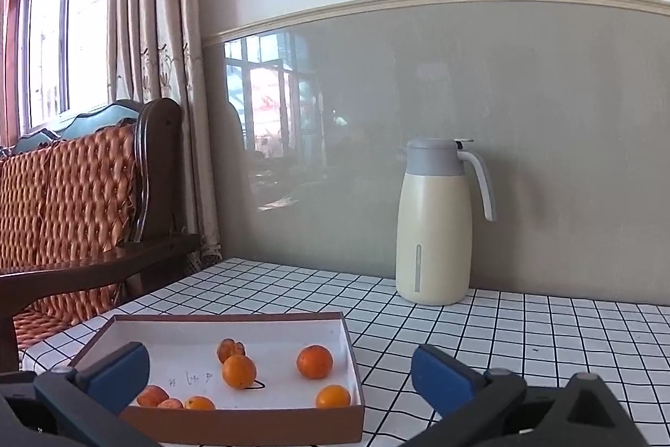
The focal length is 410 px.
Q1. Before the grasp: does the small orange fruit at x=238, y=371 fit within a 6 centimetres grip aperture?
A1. yes

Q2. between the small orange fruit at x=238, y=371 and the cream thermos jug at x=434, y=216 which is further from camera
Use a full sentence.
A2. Of the small orange fruit at x=238, y=371 and the cream thermos jug at x=434, y=216, the one farther from the camera is the cream thermos jug.

